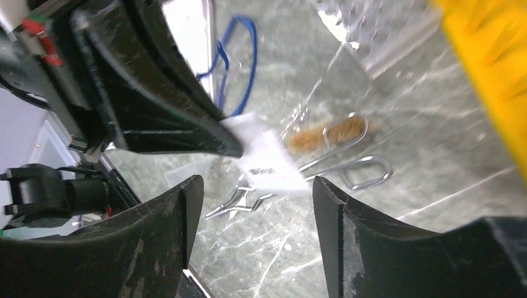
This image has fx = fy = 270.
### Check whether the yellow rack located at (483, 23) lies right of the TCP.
Yes

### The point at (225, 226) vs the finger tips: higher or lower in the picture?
Lower

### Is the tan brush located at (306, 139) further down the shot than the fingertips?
No

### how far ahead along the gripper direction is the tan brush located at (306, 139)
12.8 cm

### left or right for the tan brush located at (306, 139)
Right

